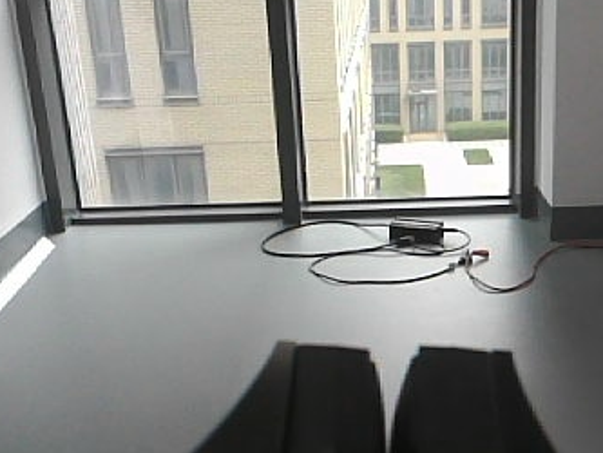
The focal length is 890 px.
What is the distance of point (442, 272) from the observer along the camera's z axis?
246.4 cm

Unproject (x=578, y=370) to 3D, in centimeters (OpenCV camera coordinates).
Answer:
(60.0, 31.2, 191.3)

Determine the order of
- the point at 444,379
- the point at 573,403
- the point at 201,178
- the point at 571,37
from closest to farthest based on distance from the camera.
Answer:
the point at 444,379
the point at 573,403
the point at 571,37
the point at 201,178

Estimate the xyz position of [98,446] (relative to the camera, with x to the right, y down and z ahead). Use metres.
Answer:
(-0.390, 0.426, 1.789)

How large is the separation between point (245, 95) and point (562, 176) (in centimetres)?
104.0

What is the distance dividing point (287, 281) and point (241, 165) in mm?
635

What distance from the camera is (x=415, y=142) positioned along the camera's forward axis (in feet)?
9.54

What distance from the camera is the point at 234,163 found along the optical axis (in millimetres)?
2992

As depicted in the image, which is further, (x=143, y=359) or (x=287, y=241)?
(x=287, y=241)

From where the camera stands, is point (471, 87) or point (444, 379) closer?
point (444, 379)

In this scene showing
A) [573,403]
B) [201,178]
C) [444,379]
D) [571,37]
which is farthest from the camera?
[201,178]

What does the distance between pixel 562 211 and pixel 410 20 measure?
761mm

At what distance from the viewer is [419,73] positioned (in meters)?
2.84

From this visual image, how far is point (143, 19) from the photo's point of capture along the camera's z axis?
2879 millimetres

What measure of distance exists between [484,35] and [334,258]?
2.816 feet

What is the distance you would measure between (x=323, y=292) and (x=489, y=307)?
44.8cm

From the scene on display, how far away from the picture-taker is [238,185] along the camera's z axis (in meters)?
3.01

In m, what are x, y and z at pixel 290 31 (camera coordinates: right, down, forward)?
(-0.032, -0.606, 2.788)

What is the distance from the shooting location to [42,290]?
2.56 m

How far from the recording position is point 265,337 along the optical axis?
86.02 inches

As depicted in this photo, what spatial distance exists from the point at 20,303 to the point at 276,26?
1103mm

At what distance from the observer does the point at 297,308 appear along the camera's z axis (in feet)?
7.58

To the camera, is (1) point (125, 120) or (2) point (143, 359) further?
(1) point (125, 120)
